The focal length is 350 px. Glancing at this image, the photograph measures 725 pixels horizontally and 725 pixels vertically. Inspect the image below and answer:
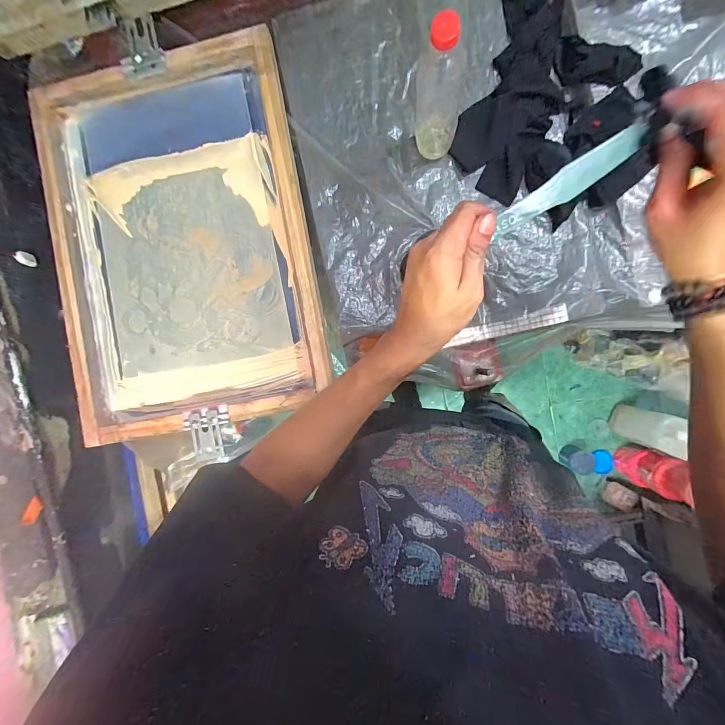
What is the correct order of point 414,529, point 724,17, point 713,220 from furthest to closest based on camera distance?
point 724,17 > point 713,220 > point 414,529

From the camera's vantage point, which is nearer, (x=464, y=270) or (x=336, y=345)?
(x=464, y=270)

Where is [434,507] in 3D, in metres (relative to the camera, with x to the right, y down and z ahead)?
(0.053, 0.106, 0.259)

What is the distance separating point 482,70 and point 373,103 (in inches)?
7.69

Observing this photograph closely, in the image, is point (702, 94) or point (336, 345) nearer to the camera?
point (702, 94)

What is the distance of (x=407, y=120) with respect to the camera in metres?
0.620

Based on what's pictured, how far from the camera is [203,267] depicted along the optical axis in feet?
2.150

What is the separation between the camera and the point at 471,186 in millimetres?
616

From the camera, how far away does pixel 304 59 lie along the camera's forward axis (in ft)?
2.098

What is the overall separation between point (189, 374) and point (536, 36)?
851 mm

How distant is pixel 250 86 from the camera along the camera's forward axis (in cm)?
65.1

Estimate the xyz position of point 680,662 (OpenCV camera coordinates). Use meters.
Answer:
(0.151, 0.143, 0.168)

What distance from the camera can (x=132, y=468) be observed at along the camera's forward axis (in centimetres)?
108.5

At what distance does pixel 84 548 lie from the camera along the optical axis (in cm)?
96.6

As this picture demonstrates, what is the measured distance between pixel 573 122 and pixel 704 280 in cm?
47.5

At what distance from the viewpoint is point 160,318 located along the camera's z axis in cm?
66.4

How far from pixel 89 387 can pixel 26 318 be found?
17.19 inches

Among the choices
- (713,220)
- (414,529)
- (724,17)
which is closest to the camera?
(414,529)

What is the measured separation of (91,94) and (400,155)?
0.555 metres

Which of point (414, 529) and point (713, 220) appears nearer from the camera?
point (414, 529)

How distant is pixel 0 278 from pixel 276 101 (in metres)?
0.801

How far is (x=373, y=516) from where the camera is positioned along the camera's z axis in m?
0.243

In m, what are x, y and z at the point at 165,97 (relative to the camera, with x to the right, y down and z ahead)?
(-0.354, -0.478, 0.638)
